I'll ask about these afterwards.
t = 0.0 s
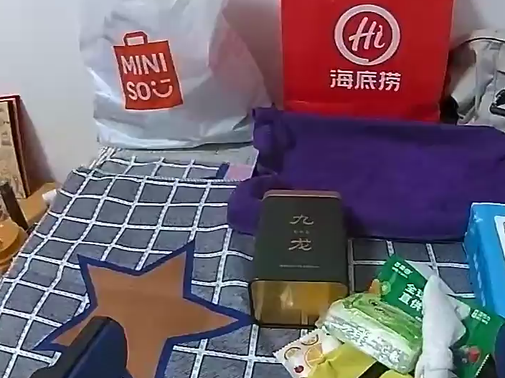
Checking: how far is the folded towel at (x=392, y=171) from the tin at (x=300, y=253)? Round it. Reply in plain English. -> distance from the folded towel at (x=392, y=171) to the tin at (x=300, y=253) is roughly 10 in
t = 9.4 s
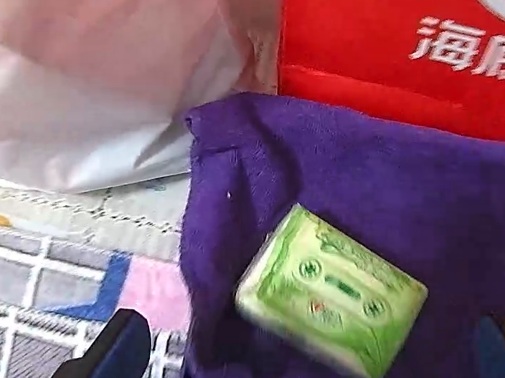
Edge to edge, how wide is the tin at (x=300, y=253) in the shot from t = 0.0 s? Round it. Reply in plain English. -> The width across the tin at (x=300, y=253) in the shot from t = 0.0 s works out to 3 in.
